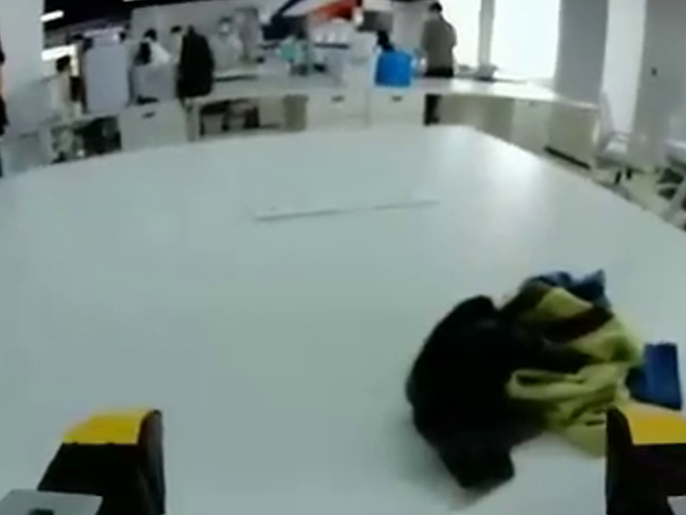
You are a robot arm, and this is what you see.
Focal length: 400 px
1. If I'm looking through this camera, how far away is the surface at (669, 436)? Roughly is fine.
About 66 mm.
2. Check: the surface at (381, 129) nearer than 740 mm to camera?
No.
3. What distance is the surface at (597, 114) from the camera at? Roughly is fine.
About 2858 mm.
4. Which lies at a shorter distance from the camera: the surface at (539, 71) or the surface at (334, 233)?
The surface at (334, 233).
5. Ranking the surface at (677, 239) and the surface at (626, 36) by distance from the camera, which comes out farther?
The surface at (626, 36).
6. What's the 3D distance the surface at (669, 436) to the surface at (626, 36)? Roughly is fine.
About 4582 mm.
